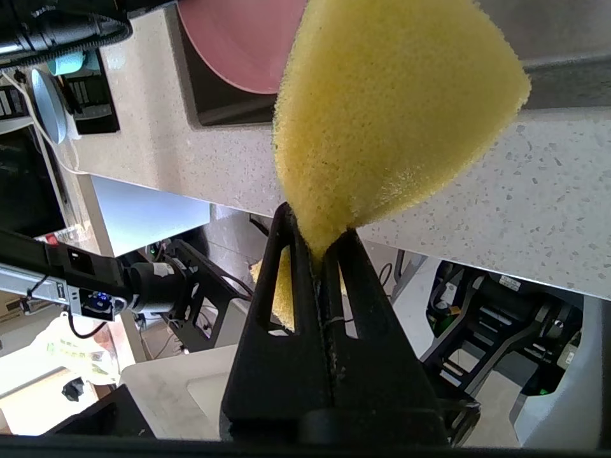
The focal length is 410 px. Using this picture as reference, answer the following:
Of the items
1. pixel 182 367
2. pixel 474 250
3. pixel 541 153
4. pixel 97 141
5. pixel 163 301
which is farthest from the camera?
pixel 97 141

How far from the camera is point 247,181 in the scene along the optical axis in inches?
18.85

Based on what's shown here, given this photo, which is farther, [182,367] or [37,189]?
[37,189]

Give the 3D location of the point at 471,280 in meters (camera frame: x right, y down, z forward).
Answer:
(0.419, 0.130, 1.074)

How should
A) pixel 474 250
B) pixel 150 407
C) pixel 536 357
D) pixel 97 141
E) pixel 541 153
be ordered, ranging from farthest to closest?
pixel 536 357 > pixel 97 141 > pixel 150 407 > pixel 474 250 > pixel 541 153

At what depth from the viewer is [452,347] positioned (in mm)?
1018

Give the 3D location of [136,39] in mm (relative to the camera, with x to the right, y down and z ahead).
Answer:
(-249, -279, 581)

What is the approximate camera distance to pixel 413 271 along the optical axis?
3.873ft

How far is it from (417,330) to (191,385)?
3.003 ft

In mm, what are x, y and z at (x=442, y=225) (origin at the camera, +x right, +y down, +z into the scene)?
(98, -3, 305)

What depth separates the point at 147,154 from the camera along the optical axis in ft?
2.237

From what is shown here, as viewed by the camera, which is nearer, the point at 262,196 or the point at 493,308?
the point at 262,196

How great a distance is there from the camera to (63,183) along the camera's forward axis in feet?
4.396

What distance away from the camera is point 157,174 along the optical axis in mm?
680

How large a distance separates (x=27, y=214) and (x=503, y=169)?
1486 millimetres

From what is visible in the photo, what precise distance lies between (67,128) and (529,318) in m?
1.244

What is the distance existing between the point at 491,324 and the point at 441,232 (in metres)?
0.824

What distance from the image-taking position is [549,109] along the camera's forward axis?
241 millimetres

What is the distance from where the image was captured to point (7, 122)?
116.4 cm

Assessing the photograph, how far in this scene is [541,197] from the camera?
0.818 feet

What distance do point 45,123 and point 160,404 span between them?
1.031 meters

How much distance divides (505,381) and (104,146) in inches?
45.84

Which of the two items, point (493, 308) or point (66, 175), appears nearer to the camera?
point (493, 308)
